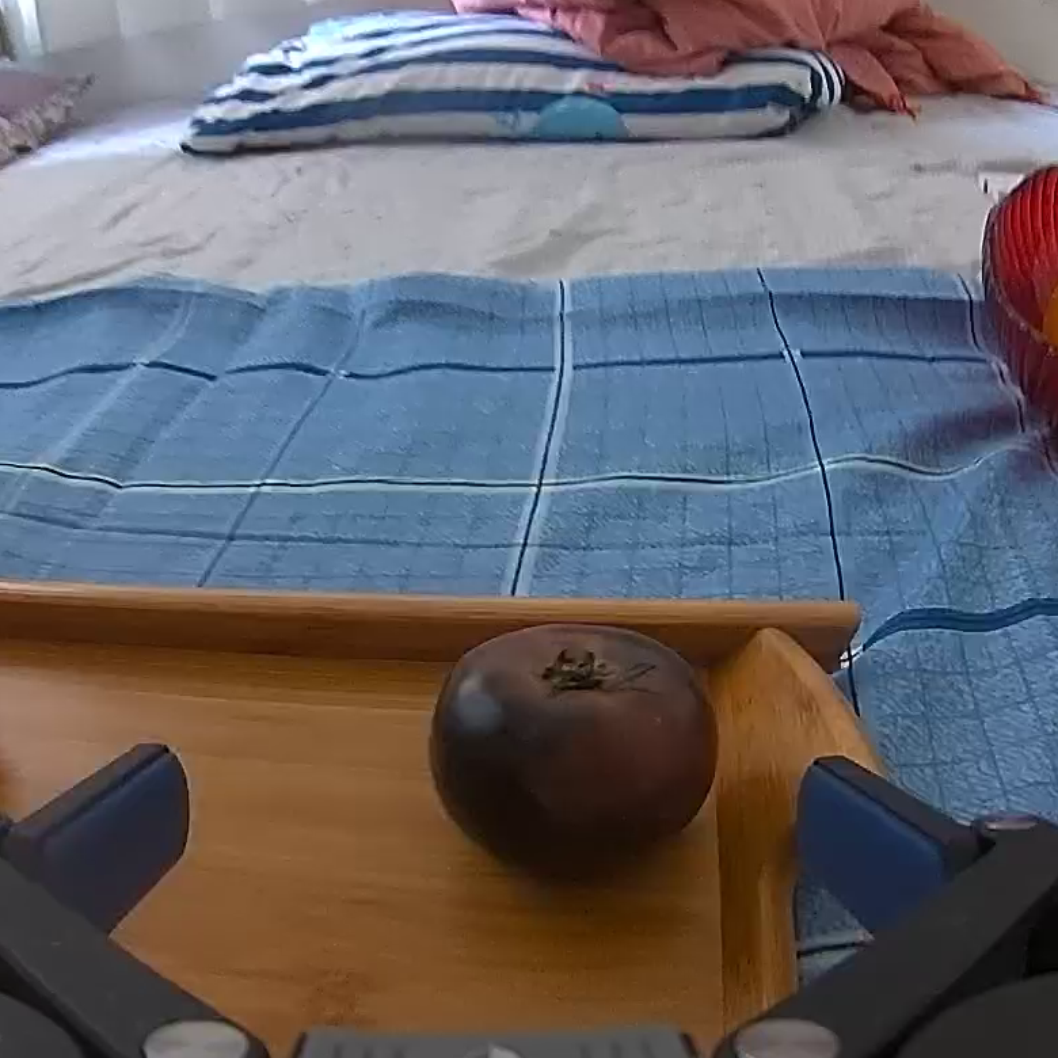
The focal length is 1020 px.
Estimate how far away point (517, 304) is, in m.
0.529
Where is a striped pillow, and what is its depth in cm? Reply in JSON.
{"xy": [509, 91], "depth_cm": 95.6}
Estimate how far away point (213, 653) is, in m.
0.297
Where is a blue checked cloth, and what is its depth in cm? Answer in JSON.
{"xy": [644, 410], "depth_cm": 42.6}
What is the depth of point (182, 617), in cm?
29.6
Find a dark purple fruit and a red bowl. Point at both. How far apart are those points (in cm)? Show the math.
Dark purple fruit: at (573, 749), depth ≈ 20.6 cm
Red bowl: at (1038, 220), depth ≈ 41.9 cm
Offset across the image ≈ 30.7 cm
Depth offset = 41.9 - 20.6 = 21.3 cm
Distance = sqrt(offset across the image^2 + depth offset^2) = sqrt(30.7^2 + 21.3^2) = 37.4 cm
